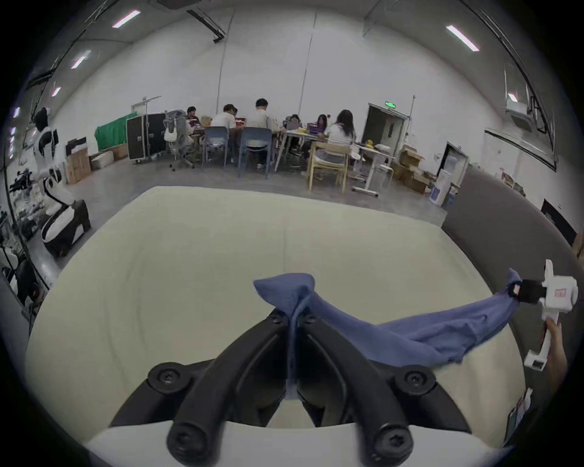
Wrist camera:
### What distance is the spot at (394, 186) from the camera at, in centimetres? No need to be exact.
It's 386 cm away.

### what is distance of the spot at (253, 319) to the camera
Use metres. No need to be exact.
About 0.34 m from the camera.

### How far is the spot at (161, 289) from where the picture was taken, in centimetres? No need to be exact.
Approximately 35 cm.

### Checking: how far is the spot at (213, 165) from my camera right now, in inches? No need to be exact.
118 in from the camera.

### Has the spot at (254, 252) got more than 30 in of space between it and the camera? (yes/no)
no

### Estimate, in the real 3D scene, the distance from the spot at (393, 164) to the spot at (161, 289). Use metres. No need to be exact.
Looks like 6.41 m.

